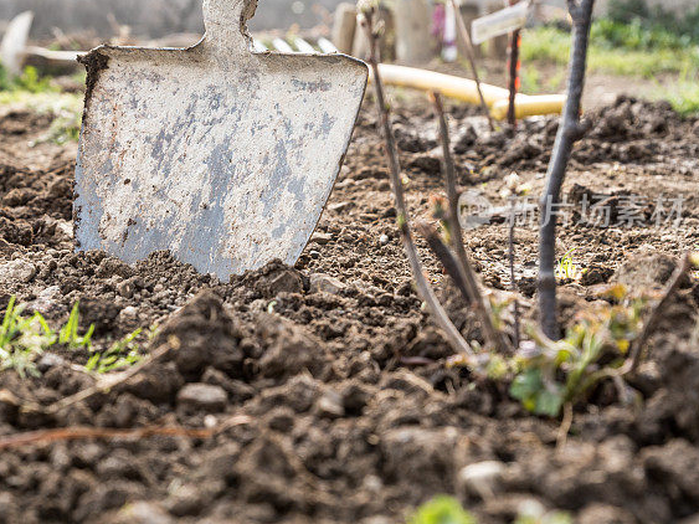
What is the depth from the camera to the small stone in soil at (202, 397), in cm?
153.8
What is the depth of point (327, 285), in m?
2.135
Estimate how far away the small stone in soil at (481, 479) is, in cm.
120.9
